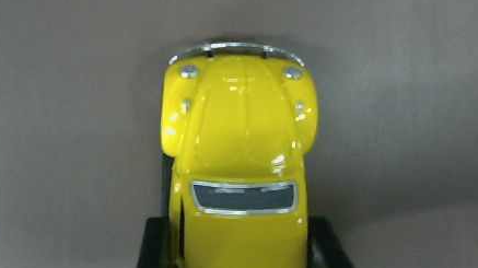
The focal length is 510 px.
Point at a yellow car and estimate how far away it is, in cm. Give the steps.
Pixel: (239, 100)
Opposite edges: (171, 184), (305, 184)
Size in the image = 305 - 171 = 134 px
Real size ≈ 3.8 cm
Distance = focal length · real size / size in the image = 510 · 3.8 / 134 = 14.5 cm
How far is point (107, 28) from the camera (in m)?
0.165
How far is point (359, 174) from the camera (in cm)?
17.2
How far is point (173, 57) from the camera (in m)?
0.166
